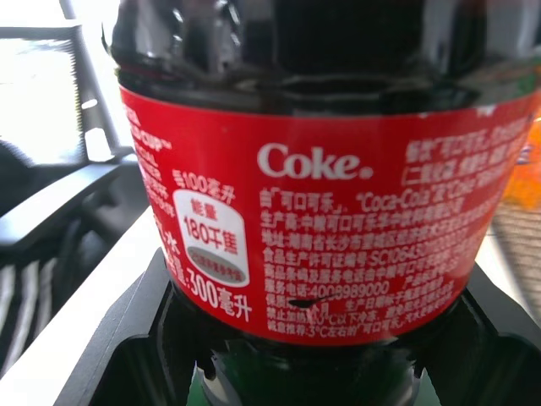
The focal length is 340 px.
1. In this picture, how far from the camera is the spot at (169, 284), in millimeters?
67 mm
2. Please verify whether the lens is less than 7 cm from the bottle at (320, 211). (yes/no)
yes
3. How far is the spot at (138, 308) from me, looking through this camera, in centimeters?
6.2 cm
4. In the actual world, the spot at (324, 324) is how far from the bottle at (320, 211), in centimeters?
2.0 cm
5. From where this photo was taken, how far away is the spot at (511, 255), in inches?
10.4 in
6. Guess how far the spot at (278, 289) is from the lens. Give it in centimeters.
5.3 cm
